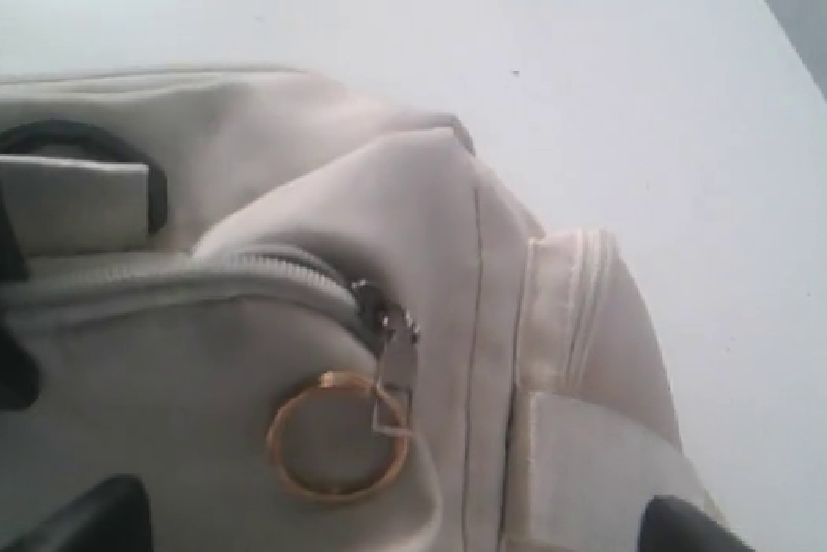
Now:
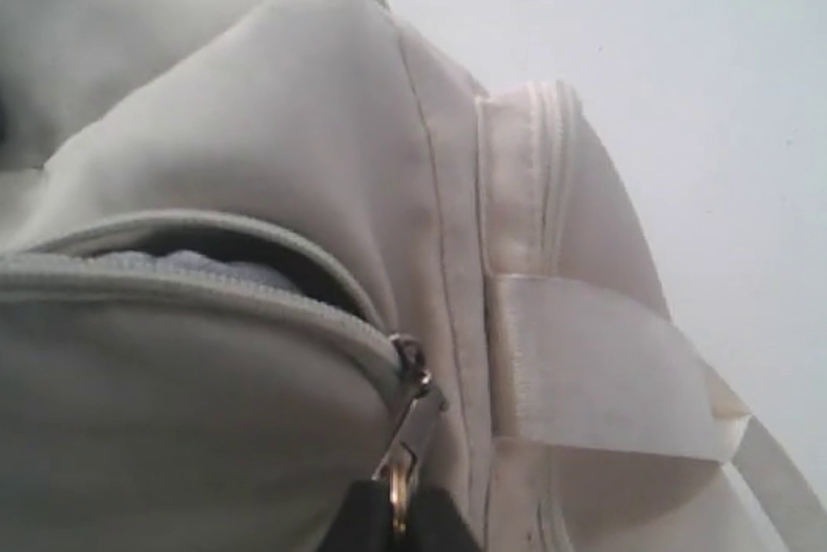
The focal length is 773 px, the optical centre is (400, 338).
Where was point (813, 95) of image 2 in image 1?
out of view
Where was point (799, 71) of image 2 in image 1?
[825, 243]
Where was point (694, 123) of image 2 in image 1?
[725, 275]
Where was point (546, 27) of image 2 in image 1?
[604, 171]
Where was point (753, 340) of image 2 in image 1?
[758, 480]
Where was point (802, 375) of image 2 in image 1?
[799, 519]
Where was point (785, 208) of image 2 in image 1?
[799, 364]
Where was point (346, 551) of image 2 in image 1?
on the gripper
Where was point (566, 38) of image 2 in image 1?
[621, 183]
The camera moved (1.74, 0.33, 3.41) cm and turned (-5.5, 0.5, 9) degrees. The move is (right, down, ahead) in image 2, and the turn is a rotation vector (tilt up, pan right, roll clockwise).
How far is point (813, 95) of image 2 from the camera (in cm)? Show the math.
Same point in image 1: out of view, so can't triangulate
Depth by eye ≈ 36.0 cm
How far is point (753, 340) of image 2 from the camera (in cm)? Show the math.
Same point in image 1: (758, 480)
Lens distortion: small
Corrected for the turn = (758, 480) rotated by (5.5, -0.5, -9) degrees = (758, 348)
Parallax in y = 348 - 340 = 8 px, too small to triangulate
Depth by eye ≈ 31.2 cm
